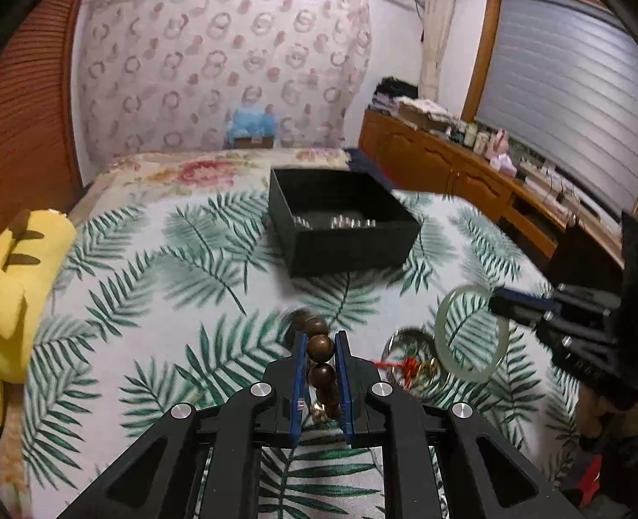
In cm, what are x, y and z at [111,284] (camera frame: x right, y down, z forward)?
(-20.0, 2.1, 19.2)

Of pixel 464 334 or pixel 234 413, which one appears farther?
pixel 464 334

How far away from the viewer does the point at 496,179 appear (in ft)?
3.647

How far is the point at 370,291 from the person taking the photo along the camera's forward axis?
24.2cm

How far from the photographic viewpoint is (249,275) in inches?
9.14

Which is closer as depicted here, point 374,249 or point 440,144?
point 374,249

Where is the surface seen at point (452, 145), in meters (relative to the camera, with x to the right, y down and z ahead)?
(0.864, -0.754, 1.424)

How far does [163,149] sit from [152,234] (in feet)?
6.301

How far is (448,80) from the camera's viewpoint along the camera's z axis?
158.5cm

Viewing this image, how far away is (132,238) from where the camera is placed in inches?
9.62

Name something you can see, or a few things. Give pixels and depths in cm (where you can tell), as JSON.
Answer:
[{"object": "brown wooden bead bracelet", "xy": [320, 349]}, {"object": "yellow plush", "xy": [12, 291]}, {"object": "black open box", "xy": [343, 236], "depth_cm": 21.8}]

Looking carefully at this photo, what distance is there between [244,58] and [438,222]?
1954 millimetres

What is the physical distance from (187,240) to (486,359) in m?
0.327

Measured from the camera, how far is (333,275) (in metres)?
0.250

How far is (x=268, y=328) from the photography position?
193 millimetres

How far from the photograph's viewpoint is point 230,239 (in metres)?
0.268

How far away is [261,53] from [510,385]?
220.9 centimetres

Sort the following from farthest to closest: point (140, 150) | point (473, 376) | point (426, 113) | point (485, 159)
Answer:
point (140, 150)
point (426, 113)
point (485, 159)
point (473, 376)
